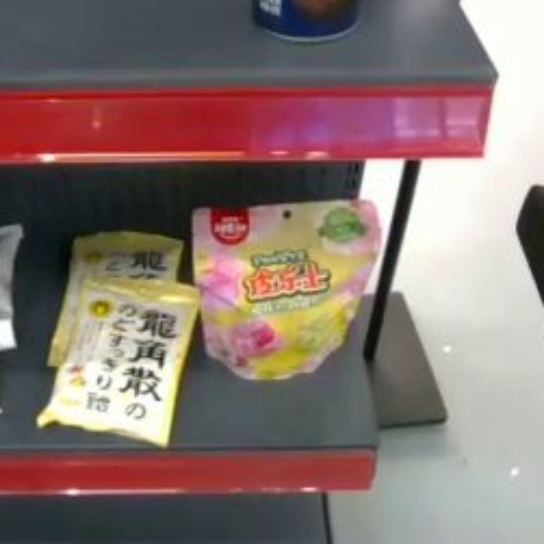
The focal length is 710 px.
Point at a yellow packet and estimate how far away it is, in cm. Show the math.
Location: (118, 376)
Endpoints: (72, 346), (180, 371)
Apparent size = sqrt((180 - 72)^2 + (371 - 346)^2) = 111 px
Real size: about 11.8 cm
Depth = focal length * real size / apparent size = 710 * 11.8 / 111 = 75.5 cm
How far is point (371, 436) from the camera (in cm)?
70.0
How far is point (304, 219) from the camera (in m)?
0.644
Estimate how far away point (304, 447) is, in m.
0.690
